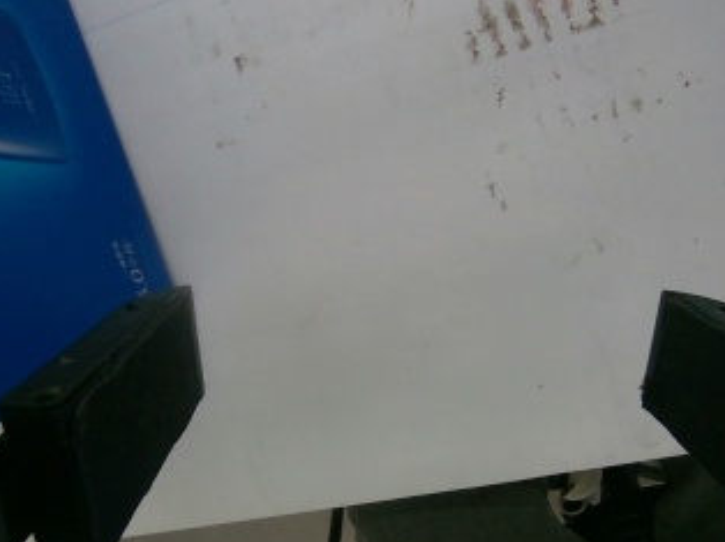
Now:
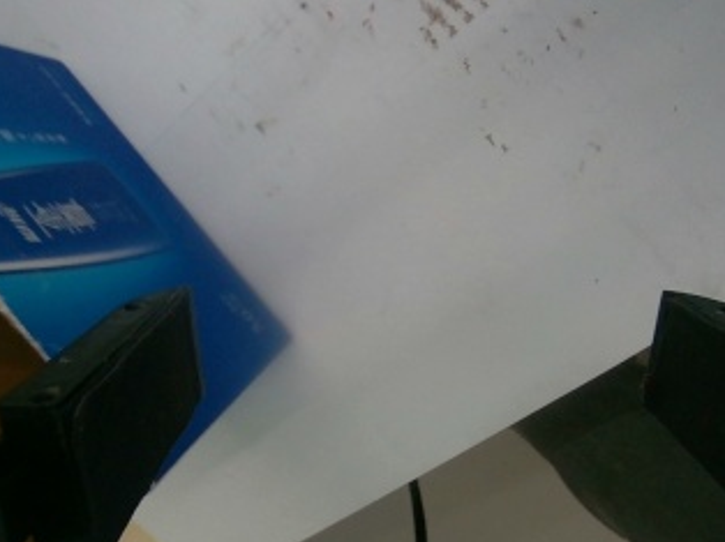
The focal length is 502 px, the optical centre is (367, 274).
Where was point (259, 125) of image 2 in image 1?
[239, 60]
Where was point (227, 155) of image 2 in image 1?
[186, 79]
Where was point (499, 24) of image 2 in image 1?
[555, 66]
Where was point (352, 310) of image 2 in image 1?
[264, 313]
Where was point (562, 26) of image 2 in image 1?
[619, 99]
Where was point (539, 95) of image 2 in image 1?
[563, 164]
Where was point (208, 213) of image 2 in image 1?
[139, 137]
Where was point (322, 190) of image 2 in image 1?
[282, 166]
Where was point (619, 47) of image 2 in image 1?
[669, 149]
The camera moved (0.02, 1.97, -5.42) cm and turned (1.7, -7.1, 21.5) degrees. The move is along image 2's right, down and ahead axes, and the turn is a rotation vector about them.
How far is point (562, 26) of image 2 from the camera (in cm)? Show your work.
Match in image 1: (619, 99)
Lens distortion: small
With the camera's turn undone = (619, 99) rotated by (-1.7, 7.1, -21.5) degrees = (611, 9)
Shift in x = 611 - 562 = 49 px
Pixels from centre = 611 - 367 = 244 px
Depth = (focal length * move right - pixels from centre * move ahead) / shift = (502 * 0.02 - 244 * (-5.42)) / 49 = (10.04 - (-1322.48)) / 49 = 1332.52 / 49 = 27.2 cm
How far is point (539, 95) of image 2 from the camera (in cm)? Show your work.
Match in image 1: (563, 164)
Lens distortion: small
With the camera's turn undone = (563, 164) rotated by (-1.7, 7.1, -21.5) degrees = (580, 95)
Shift in x = 580 - 539 = 41 px
Pixels from centre = 580 - 367 = 213 px
Depth = (focal length * move right - pixels from centre * move ahead) / shift = (502 * 0.02 - 213 * (-5.42)) / 41 = (10.04 - (-1154.46)) / 41 = 1164.5 / 41 = 28.4 cm
